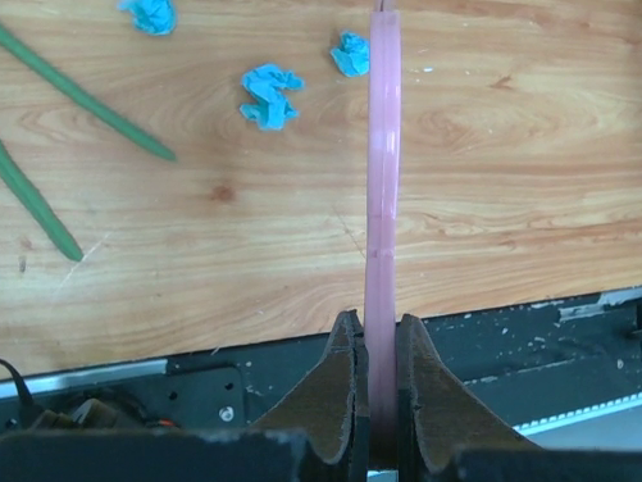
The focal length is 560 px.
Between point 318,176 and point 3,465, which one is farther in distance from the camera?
point 318,176

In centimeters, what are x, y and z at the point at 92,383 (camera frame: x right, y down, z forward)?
(-15.7, 10.0, 40.4)

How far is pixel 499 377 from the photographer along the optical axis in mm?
499

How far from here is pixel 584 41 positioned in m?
0.504

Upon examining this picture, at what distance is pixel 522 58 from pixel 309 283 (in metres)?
0.279

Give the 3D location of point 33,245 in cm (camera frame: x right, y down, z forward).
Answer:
(-18.8, 0.3, 39.2)

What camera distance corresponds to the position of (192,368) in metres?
0.424

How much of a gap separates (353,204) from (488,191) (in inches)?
5.13

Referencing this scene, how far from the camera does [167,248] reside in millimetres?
415

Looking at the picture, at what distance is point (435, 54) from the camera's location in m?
0.462

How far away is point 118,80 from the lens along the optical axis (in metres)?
0.398

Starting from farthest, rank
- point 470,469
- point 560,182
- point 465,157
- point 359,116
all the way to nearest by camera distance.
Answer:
point 560,182 → point 465,157 → point 359,116 → point 470,469

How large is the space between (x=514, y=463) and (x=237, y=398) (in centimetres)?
42.2

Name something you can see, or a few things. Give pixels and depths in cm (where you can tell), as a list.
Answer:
- pink brush (385,174)
- worktop (555,136): 50.3 cm

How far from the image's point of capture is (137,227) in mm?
409

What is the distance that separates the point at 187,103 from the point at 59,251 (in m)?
0.134

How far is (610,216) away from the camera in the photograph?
0.530 m

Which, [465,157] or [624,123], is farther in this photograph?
[624,123]
